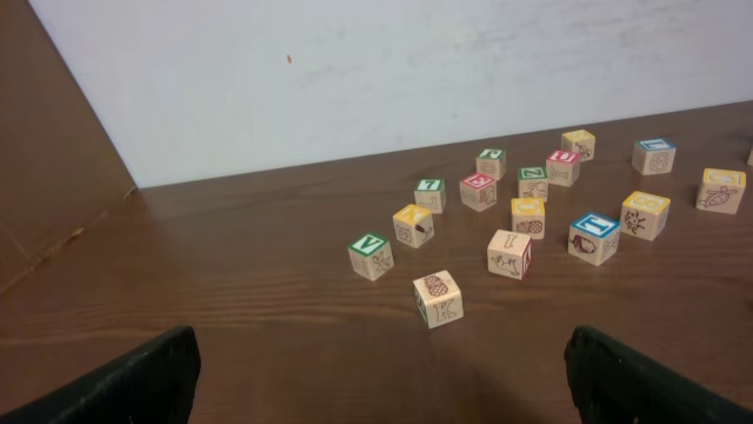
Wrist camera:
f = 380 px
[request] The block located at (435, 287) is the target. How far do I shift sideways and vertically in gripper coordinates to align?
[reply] 4.5 centimeters to the right / 11.4 centimeters down
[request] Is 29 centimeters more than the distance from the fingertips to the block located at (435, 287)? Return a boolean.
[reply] True
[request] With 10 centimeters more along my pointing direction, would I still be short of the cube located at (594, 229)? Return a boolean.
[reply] True
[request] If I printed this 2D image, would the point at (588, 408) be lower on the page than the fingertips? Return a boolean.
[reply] True
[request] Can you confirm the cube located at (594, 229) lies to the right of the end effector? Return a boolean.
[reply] True
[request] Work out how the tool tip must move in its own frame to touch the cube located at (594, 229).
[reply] 18.4 centimeters to the right / 8.4 centimeters down / 21.5 centimeters forward
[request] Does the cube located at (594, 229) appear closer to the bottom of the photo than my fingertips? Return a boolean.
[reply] False
